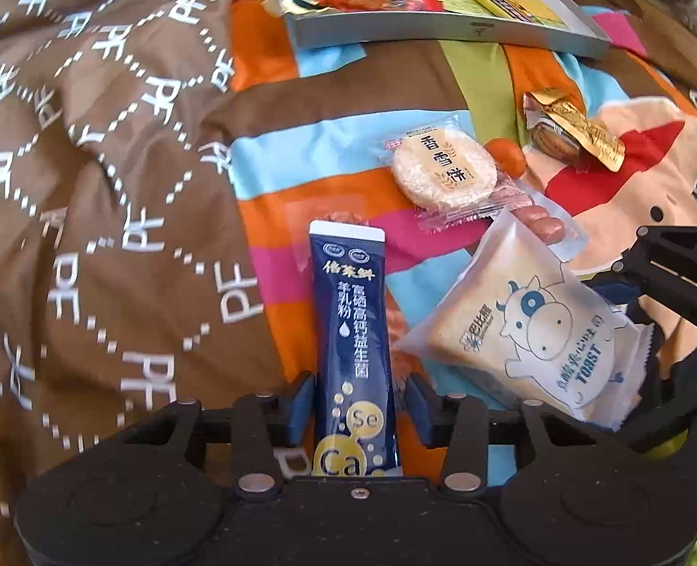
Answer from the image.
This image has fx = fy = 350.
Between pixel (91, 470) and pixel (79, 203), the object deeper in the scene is pixel (79, 203).
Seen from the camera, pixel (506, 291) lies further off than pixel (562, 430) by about 3.1 inches.
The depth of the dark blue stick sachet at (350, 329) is 6.0 inches.
